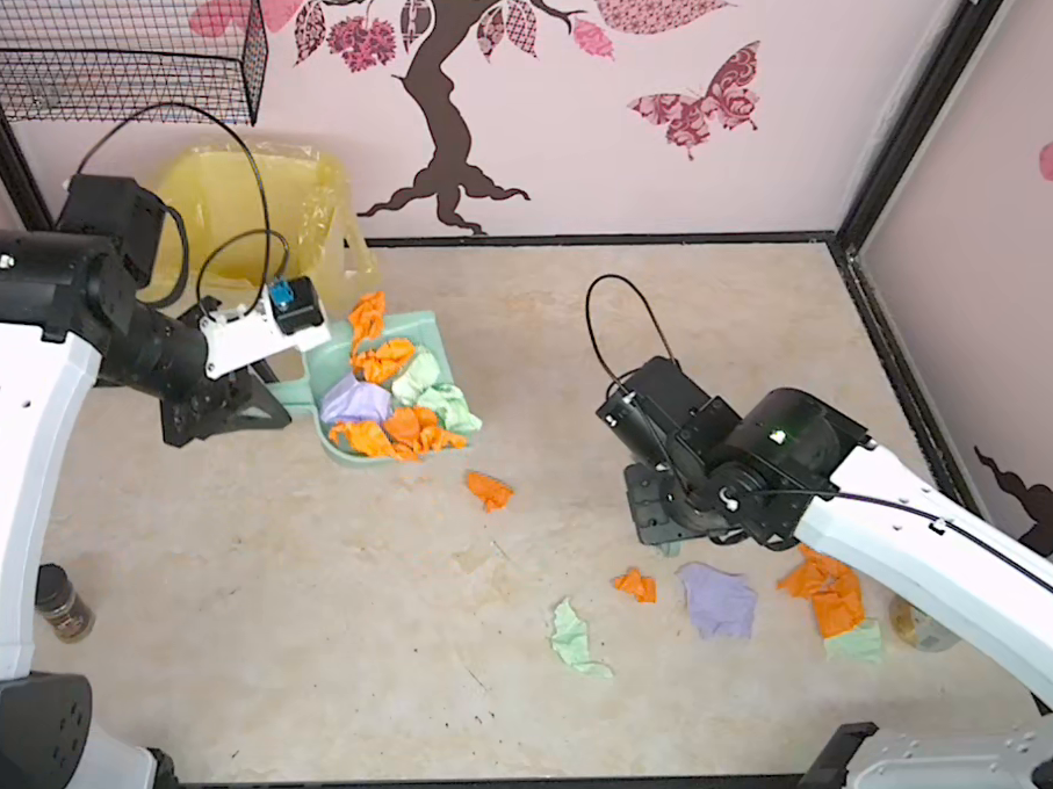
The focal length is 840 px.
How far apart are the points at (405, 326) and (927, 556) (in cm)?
43.3
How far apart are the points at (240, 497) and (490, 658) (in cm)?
33.6
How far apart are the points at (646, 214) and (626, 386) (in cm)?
71.5
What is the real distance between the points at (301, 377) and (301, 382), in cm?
0.4
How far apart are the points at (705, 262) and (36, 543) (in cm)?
100.8
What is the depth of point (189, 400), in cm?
60.7
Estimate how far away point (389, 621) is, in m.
0.889
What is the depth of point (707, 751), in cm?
80.9
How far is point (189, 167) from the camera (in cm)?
96.0
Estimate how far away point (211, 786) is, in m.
0.792
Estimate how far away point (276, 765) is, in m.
0.805
